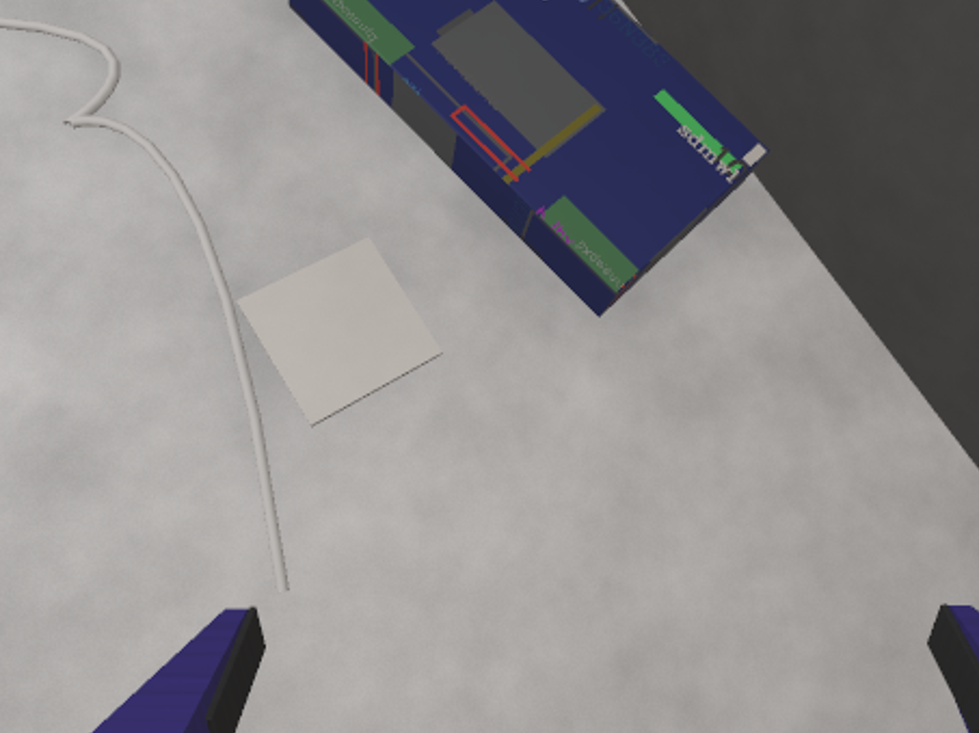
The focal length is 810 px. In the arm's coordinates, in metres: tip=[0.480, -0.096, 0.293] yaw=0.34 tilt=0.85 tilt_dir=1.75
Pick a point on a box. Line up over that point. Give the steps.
Box: at (524, 76)
Where the gripper would land if it went straight down: (464, 615)
Offset right in the picture ≈ 0.016 m
Offset up in the picture ≈ 0.250 m
Picture right, in the arm's axes = (cos(yaw), sin(yaw)) = (cos(0.34), sin(0.34)) = (0.943, 0.333)
Picture up, in the arm's axes = (-sin(yaw), cos(yaw)) = (-0.333, 0.943)
Move = offset right · picture right + offset up · picture up = 0.016 · (0.943, 0.333) + 0.250 · (-0.333, 0.943) = (-0.068, 0.241) m
Goal = tip + move = (0.480, -0.096) + (-0.068, 0.241) = (0.412, 0.145) m
Distance to move = √((-0.068)² + 0.241²) = 0.250 m
Lined up to begin with (within 0.02 m)? 0.250 ≥ 0.02, so no
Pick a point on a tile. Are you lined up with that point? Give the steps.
Tile: at (340, 329)
Where the gripper would land if it went straight down: (464, 615)
Offset right in the picture ≈ -0.061 m
Offset up in the picture ≈ 0.124 m
Picture right, in the arm's axes = (cos(yaw), sin(yaw)) = (cos(0.34), sin(0.34)) = (0.943, 0.333)
Picture up, in the arm's axes = (-sin(yaw), cos(yaw)) = (-0.333, 0.943)
Move = offset right · picture right + offset up · picture up = -0.061 · (0.943, 0.333) + 0.124 · (-0.333, 0.943) = (-0.099, 0.097) m
Goal = tip + move = (0.480, -0.096) + (-0.099, 0.097) = (0.381, 0.001) m
Distance to move = √((-0.099)² + 0.097²) = 0.139 m
Lined up (within 0.02 m)? 0.139 ≥ 0.02, so no
